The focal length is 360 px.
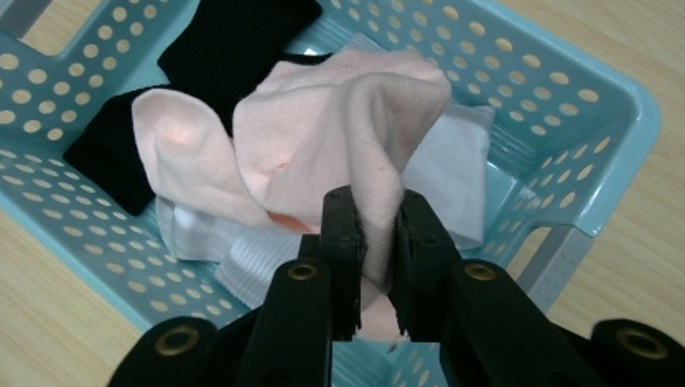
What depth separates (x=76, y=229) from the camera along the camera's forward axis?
18.1 cm

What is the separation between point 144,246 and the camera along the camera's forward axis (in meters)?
0.212

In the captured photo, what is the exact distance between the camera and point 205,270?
23.1 cm

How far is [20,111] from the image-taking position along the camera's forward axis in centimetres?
21.2

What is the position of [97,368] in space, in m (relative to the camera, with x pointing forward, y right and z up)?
(0.239, -0.165, -0.118)

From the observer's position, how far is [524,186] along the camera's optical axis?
0.217 meters

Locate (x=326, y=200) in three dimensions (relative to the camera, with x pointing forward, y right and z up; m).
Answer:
(0.097, -0.004, -0.002)

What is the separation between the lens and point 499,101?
21.0 cm

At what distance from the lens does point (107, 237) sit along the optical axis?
19.3cm

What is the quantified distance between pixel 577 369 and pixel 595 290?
21.5 cm

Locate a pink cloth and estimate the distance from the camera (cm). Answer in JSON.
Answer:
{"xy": [338, 130], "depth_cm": 11.2}

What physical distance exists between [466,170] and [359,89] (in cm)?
12.9

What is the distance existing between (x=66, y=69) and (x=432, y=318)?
25.9 cm

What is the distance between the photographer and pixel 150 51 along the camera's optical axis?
25.8cm

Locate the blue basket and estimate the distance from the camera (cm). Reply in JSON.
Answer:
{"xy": [603, 104], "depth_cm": 16.3}

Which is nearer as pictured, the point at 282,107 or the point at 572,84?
the point at 282,107

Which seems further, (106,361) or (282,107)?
(106,361)

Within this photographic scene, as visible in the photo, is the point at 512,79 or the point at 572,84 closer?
the point at 572,84

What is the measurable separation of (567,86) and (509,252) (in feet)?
0.276
